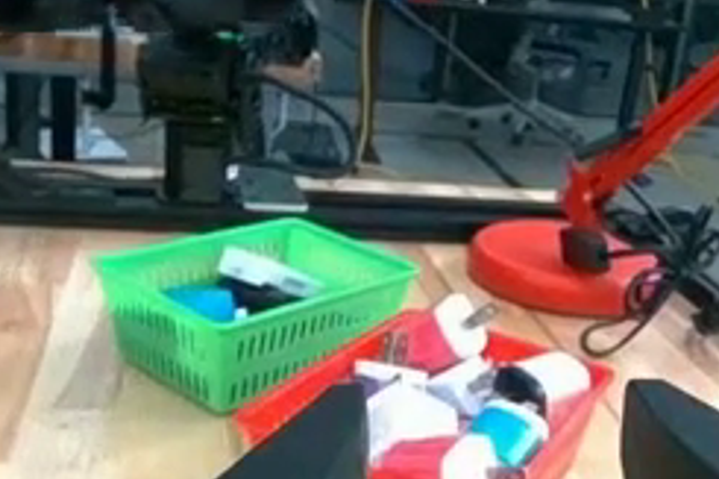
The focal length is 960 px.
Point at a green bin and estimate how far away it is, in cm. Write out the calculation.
Pixel: (218, 362)
Edges: (117, 344), (413, 280)
Span in pixels = sqrt((413 - 117)**2 + (344 - 280)**2) = 303 px
True span ~ 16.4 cm
Distance from the camera = focal length * true span / span in pixels = 960 * 16.4 / 303 = 52.0 cm
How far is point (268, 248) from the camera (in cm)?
60.3
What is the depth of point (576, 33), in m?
4.70
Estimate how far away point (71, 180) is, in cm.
74.1
